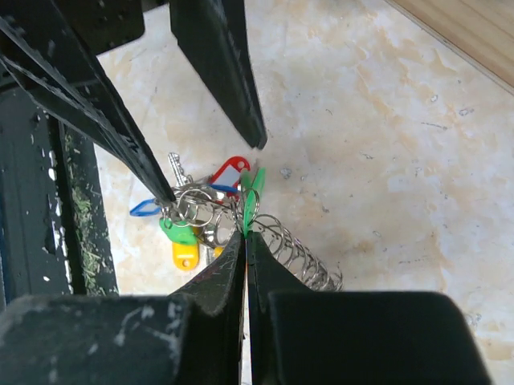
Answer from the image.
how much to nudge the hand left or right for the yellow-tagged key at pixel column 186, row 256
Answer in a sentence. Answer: Lining my fingers up with the yellow-tagged key at pixel column 186, row 256 takes a sideways move of 5.4 cm left.
